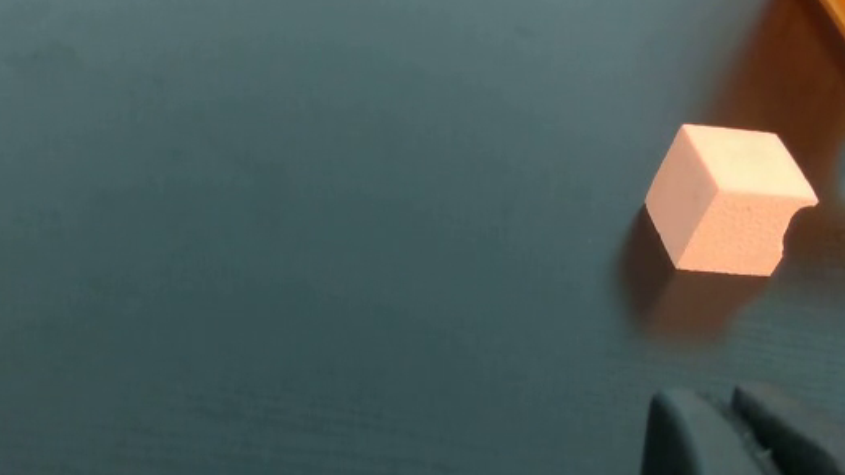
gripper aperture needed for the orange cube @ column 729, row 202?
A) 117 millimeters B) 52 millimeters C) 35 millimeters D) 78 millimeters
B) 52 millimeters
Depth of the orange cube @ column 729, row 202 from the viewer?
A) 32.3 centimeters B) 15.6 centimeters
A) 32.3 centimeters
